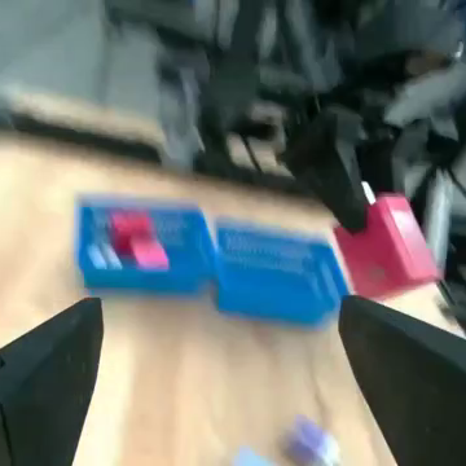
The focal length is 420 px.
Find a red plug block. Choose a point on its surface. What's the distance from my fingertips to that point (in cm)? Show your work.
Where the fingertips would meet: at (219, 310), depth ~ 11.0 cm
Red plug block: at (388, 258), depth ~ 25.1 cm
Forward = object depth - fingertip depth = 25.1 - 11.0 = 14.1 cm
Right of the fingertips ~ 11.5 cm
Down from the fingertips ~ -0.7 cm
Distance = sqrt(forward**2 + right**2 + down**2) = sqrt(14.1**2 + 11.5**2 + (-0.7)**2) = 18.2 cm
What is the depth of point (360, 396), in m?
0.43
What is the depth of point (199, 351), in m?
0.43
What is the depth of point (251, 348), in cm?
44.9
